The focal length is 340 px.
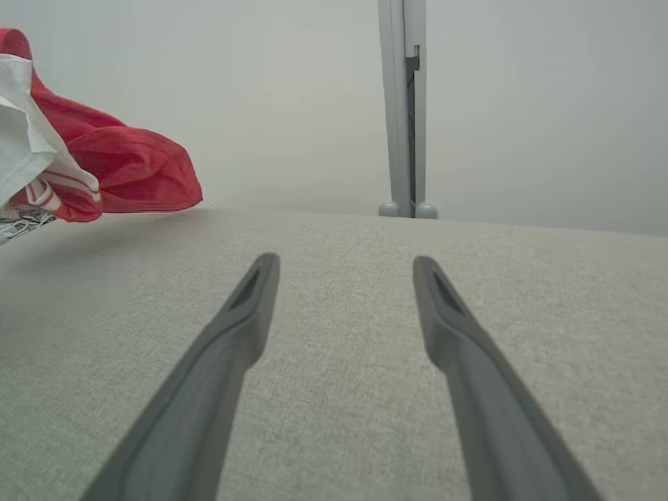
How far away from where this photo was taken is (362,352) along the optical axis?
20.3cm

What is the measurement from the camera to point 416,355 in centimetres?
19.5

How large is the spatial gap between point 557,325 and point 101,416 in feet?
0.88

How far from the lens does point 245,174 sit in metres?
0.74

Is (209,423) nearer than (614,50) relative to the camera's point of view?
Yes

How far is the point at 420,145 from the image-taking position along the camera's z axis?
58.2cm

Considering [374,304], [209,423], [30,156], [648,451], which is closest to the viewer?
[209,423]

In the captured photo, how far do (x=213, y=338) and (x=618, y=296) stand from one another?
25.6 cm

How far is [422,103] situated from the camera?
543 mm

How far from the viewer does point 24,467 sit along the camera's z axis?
0.565 feet

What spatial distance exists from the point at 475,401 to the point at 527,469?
0.01 meters

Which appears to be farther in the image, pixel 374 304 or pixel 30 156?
pixel 30 156

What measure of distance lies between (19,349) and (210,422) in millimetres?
280

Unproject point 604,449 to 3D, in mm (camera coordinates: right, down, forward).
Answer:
(117, 87, 139)

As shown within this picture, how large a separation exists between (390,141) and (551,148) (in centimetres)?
25.3

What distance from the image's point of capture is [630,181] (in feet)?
1.56

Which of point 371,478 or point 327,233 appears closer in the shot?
point 371,478

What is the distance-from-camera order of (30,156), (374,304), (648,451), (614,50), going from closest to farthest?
(648,451), (374,304), (30,156), (614,50)

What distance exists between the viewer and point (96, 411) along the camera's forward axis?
0.20 m

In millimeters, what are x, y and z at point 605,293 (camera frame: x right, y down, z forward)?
(182, 29, 219)

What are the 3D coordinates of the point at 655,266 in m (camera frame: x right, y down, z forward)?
(0.242, 0.012, 0.241)

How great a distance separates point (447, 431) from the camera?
0.16m

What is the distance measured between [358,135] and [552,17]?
0.32 meters
